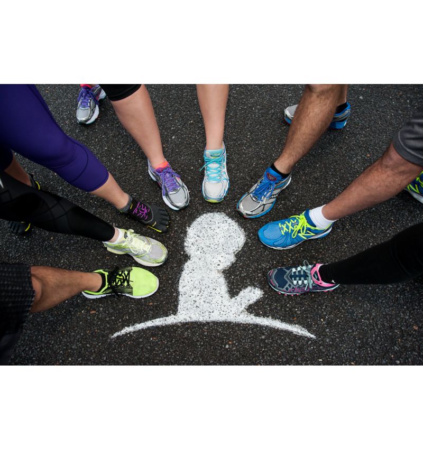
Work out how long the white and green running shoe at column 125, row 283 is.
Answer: About 0.28 metres
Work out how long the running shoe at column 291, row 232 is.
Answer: About 0.29 metres
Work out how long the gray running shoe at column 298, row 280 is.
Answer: About 0.26 metres
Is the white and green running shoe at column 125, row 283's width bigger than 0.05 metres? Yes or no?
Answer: Yes
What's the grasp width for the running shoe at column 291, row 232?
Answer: About 0.11 metres
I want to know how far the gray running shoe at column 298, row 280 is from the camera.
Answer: About 1.20 metres
